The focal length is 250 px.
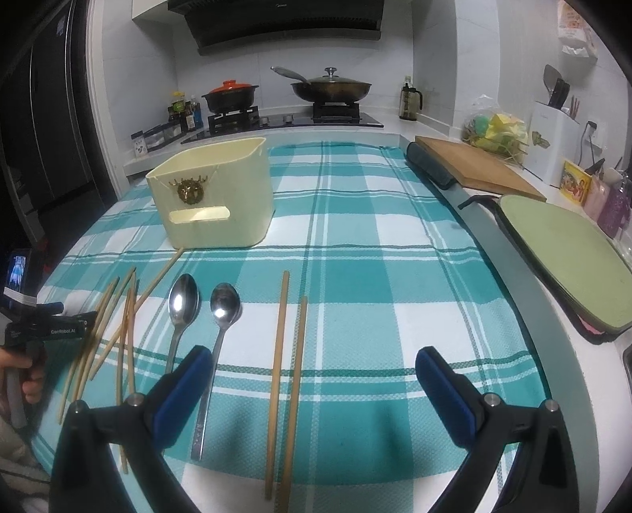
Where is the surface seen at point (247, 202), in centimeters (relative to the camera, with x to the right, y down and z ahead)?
(-8.5, -6.8, 29.6)

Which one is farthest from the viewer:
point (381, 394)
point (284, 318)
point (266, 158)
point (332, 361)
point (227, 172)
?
point (266, 158)

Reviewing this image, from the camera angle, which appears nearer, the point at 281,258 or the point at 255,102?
the point at 281,258

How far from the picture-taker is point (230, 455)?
0.434 ft

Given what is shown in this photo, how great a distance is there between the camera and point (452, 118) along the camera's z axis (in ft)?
2.253

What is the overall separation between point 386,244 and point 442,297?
0.108 metres

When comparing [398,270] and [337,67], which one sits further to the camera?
[337,67]

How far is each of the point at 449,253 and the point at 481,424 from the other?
11.45 inches

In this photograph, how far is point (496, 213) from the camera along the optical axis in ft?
0.864

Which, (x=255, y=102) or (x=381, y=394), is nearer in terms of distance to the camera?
(x=381, y=394)

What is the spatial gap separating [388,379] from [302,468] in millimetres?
102

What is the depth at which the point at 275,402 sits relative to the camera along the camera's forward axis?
170mm

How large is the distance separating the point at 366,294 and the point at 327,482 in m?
0.188

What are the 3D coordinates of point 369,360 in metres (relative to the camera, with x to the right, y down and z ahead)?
(0.047, 0.090, 0.198)

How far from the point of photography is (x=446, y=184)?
0.389 m

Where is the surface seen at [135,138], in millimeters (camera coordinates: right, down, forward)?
(-712, -487, 699)

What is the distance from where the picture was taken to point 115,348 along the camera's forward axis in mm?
198

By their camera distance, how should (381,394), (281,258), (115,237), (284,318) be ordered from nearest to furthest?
(381,394), (284,318), (281,258), (115,237)

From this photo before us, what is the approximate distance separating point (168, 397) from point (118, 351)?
22.3 centimetres

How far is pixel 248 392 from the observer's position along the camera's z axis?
177 mm

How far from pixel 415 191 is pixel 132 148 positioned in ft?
3.478

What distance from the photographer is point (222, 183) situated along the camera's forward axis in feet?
0.885

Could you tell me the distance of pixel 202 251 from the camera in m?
0.330
